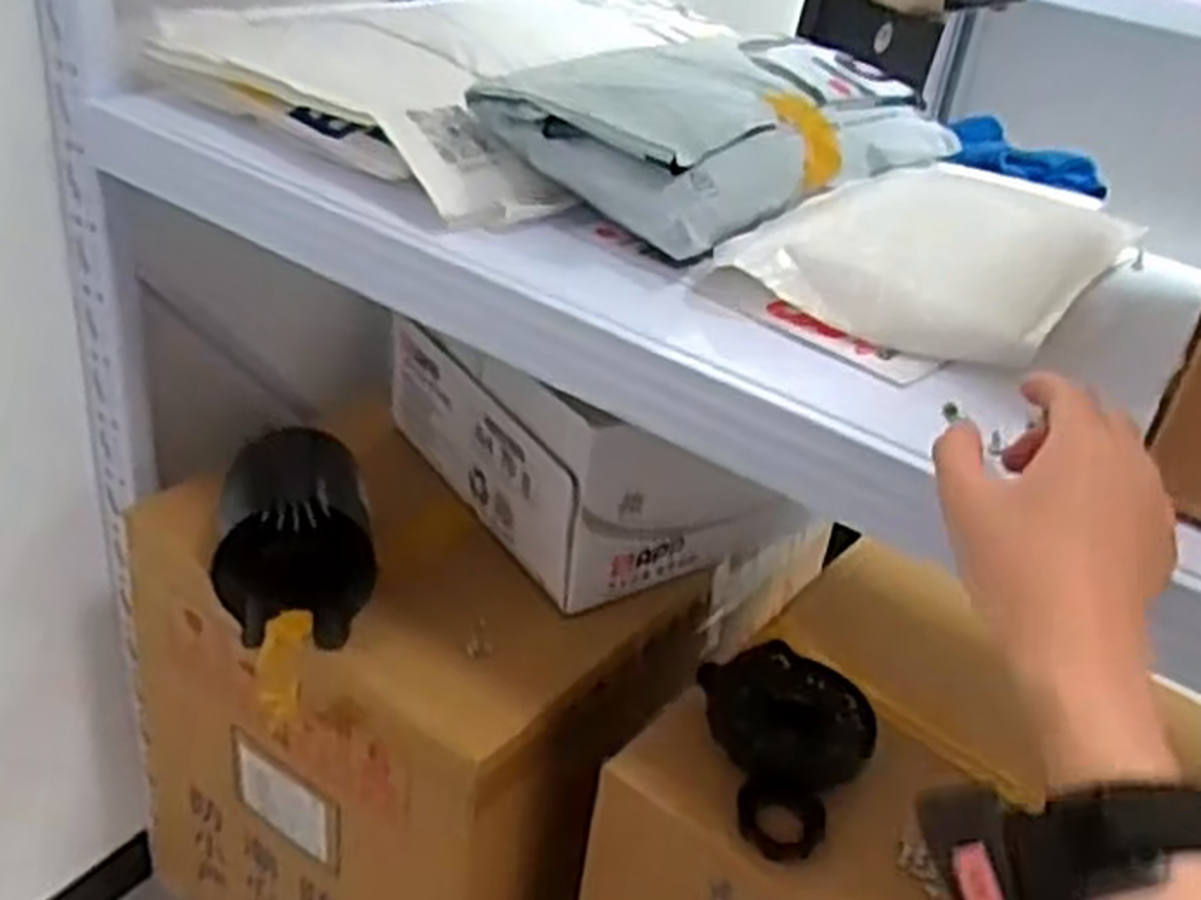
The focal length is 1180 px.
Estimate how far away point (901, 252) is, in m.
0.724
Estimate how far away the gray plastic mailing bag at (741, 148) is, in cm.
84.4
